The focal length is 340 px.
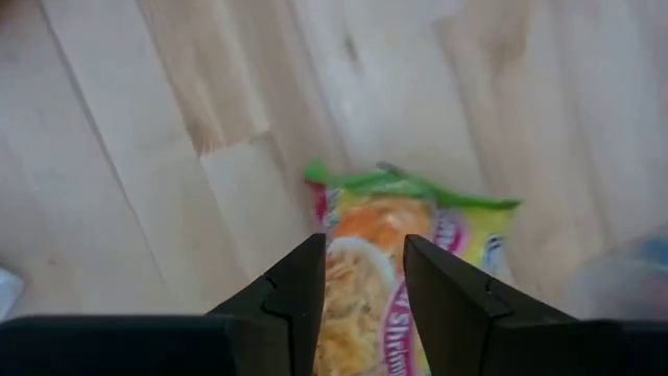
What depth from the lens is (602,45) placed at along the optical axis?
21.3 cm

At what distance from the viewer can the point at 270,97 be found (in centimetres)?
19.2

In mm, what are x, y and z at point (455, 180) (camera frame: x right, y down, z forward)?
(74, -6, 208)

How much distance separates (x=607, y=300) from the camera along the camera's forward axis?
0.216 m

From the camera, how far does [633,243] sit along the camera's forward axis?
22.5 centimetres

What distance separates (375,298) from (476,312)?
0.104 metres

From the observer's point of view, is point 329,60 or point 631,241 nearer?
point 329,60

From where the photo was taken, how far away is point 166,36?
0.183 meters

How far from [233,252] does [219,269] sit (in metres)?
0.013

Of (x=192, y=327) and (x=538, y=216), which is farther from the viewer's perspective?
(x=538, y=216)

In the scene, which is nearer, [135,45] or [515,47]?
[135,45]

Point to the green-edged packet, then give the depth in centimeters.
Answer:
(402, 226), 16.0 centimeters

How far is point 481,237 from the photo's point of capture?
169 millimetres

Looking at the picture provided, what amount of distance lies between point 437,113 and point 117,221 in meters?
0.194

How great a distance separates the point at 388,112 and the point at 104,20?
0.162 meters

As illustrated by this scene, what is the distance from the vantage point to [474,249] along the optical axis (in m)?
0.166

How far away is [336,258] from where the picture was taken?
0.518 feet

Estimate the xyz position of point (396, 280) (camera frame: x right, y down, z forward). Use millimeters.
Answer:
(29, 43, 162)
